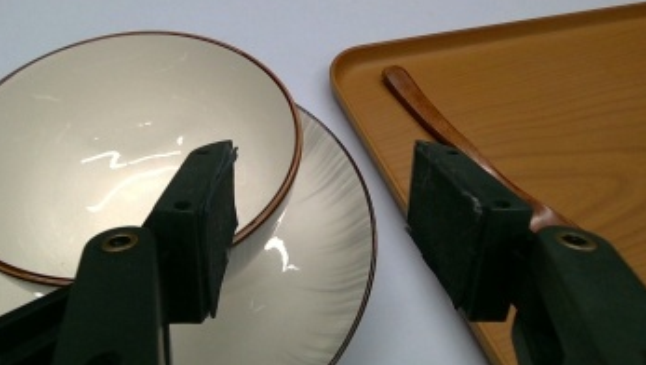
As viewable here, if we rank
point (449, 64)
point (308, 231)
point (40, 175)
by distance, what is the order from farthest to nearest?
1. point (449, 64)
2. point (308, 231)
3. point (40, 175)

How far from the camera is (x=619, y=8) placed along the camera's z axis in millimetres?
361

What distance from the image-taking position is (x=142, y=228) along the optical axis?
7.3 centimetres

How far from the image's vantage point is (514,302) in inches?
3.19

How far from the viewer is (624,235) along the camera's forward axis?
222mm

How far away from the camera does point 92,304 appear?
0.057m

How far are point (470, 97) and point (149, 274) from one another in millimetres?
259

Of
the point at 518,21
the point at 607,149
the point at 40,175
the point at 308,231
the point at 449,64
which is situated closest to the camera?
the point at 40,175

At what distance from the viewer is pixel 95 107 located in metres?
0.166

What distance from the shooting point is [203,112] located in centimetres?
17.8

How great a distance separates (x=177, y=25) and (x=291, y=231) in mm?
198

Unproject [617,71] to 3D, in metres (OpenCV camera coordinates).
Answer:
(0.223, -0.085, 0.319)

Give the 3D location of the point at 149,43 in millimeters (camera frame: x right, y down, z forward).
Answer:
(-73, -59, 165)

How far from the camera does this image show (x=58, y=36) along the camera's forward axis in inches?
10.57

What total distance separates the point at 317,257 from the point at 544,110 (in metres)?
0.196

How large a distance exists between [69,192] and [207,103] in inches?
2.67

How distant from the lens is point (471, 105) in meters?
0.273

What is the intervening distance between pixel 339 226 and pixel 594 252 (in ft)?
0.395

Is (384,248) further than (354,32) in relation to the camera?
No

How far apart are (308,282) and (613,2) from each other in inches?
16.30

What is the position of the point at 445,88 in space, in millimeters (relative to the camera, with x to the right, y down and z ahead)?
(83, -64, 281)

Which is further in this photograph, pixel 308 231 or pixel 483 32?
pixel 483 32

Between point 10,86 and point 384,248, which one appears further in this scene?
point 384,248
